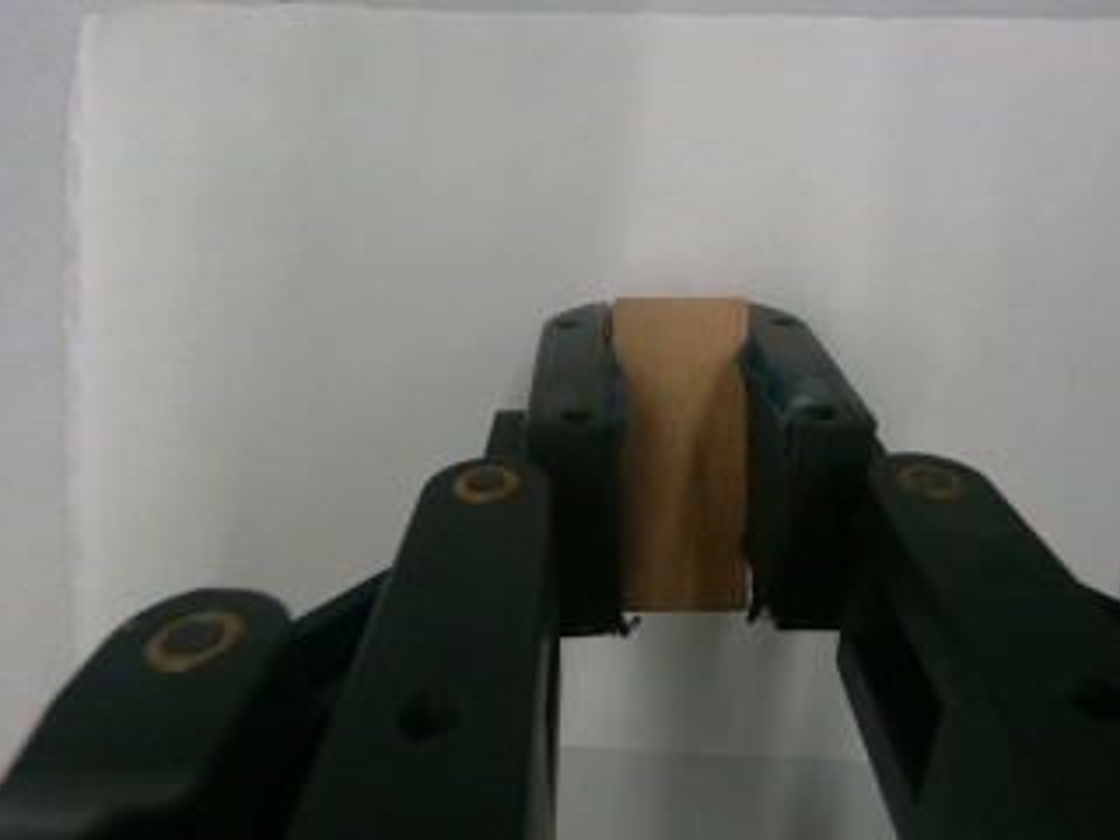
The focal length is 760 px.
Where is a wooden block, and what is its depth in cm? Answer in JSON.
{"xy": [680, 449], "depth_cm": 9.0}
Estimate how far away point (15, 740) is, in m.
0.112
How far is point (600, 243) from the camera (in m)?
0.106
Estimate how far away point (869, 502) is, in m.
0.069
